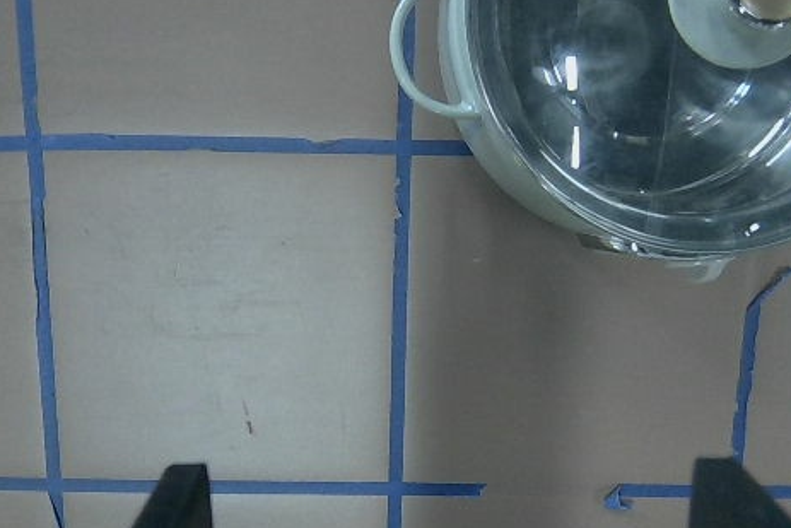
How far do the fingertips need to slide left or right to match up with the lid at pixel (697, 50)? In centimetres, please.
Probably 11.6 centimetres right.
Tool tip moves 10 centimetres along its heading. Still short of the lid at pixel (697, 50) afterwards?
Yes.
